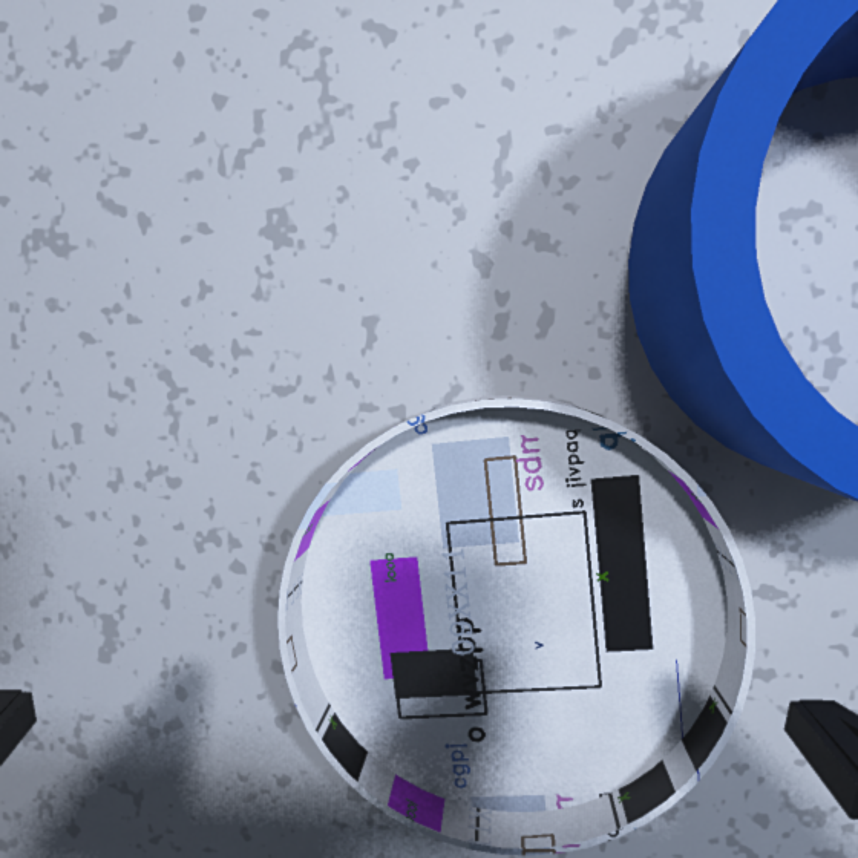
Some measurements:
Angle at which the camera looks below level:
81°
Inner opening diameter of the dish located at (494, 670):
99 millimeters
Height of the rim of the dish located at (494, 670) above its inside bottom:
12 millimeters
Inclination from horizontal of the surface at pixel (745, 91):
0°
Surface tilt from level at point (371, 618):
0°
